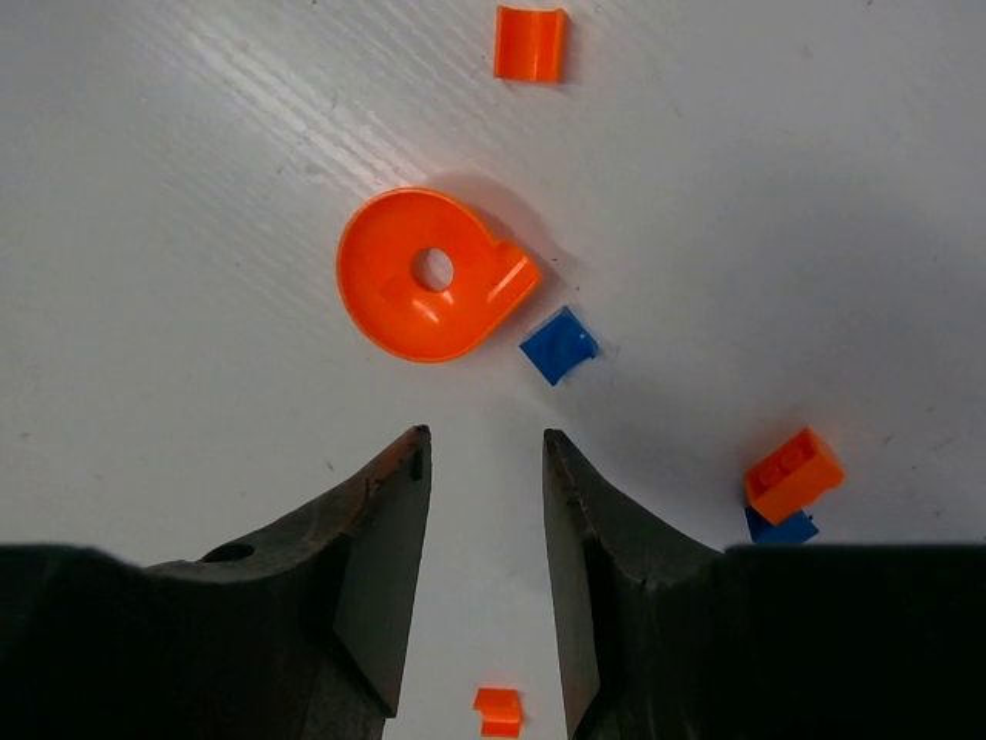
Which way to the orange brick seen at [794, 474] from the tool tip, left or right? right
